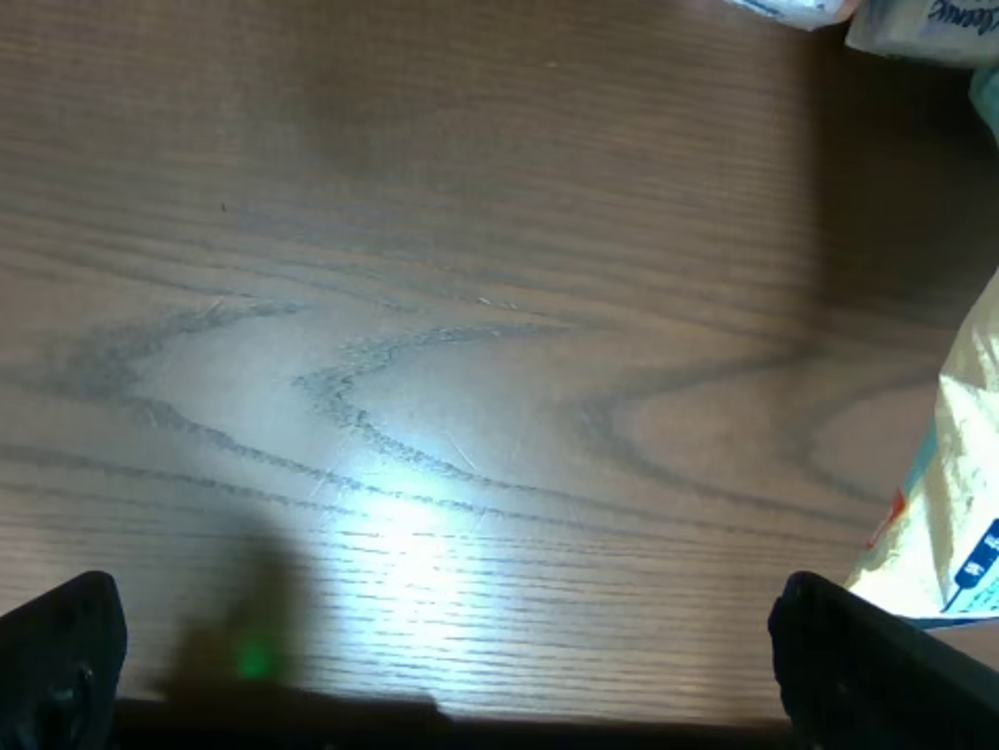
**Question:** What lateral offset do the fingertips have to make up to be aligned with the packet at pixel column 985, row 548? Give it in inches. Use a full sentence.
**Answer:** With respect to the gripper tips, the lateral displacement of the packet at pixel column 985, row 548 is 5.8 inches right.

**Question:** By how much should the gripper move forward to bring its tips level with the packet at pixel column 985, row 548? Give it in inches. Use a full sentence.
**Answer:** The along-axis distance from the fingertips to the packet at pixel column 985, row 548 works out to 2.8 inches.

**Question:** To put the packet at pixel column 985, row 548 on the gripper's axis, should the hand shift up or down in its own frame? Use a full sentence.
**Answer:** In the end effector's frame, pointing straight at the packet at pixel column 985, row 548 requires the gripper to move down.

